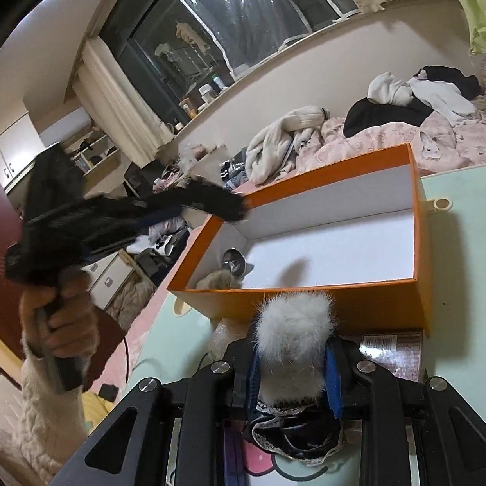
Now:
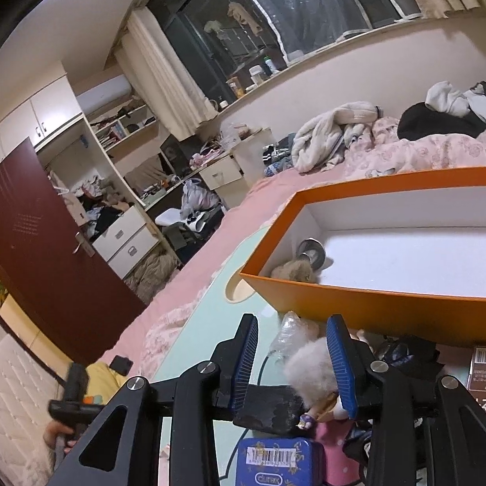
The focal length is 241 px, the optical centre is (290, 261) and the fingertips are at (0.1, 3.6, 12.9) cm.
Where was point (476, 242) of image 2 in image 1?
[382, 231]
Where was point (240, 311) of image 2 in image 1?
[184, 324]
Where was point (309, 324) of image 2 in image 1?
[240, 328]
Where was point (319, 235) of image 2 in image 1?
[245, 243]
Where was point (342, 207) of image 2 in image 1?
[262, 213]
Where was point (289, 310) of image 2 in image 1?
[222, 317]
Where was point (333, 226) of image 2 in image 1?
[257, 233]
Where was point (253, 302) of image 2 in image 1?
[192, 313]
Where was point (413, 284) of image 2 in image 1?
[315, 279]
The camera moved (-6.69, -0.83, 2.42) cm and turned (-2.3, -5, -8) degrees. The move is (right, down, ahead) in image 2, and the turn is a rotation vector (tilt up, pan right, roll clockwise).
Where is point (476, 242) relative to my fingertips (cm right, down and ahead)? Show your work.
In image 1: (382, 231)
Lens distortion: too large to triangulate
Depth by eye ≈ 17.5 cm
Right of the camera ≈ 17.4 cm
Down from the camera ≈ -1.8 cm
From the fingertips = (right, down, depth) - fingertips = (17.4, -1.8, 17.5) - (0.1, 3.6, 12.9) = (17.3, -5.4, 4.6) cm
Would closing now pinch that exact spot? no
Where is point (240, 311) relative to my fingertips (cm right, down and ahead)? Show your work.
In image 1: (184, 324)
Lens distortion: too large to triangulate
Depth by eye ≈ 30.0 cm
Right of the camera ≈ -6.4 cm
Down from the camera ≈ 6.5 cm
From the fingertips = (right, down, depth) - fingertips = (-6.4, 6.5, 30.0) - (0.1, 3.6, 12.9) = (-6.5, 2.9, 17.1) cm
Would closing now pinch that exact spot? no
